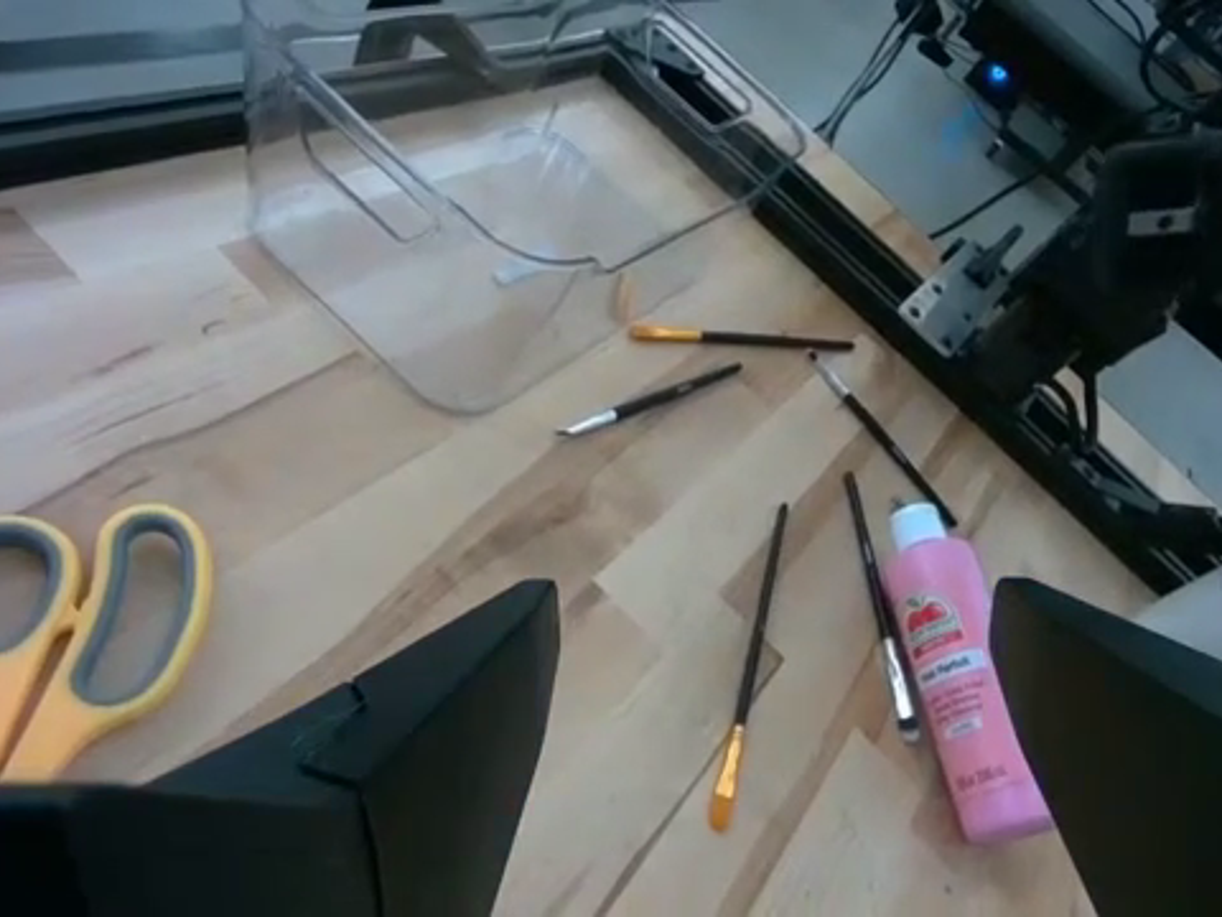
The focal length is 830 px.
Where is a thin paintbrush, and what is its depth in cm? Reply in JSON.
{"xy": [724, 801], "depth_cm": 32.0}
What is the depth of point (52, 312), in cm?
30.4
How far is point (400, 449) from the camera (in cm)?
34.3
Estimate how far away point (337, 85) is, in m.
0.413
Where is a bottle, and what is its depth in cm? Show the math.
Position in the image: (933, 571)
Edge pixels: (911, 504), (1011, 838)
Size in pixels = sqrt((1011 - 911)^2 + (838 - 504)^2) = 349 px
True size ≈ 16.4 cm
Distance from the camera = focal length * true size / size in pixels = 830 * 16.4 / 349 = 39.0 cm
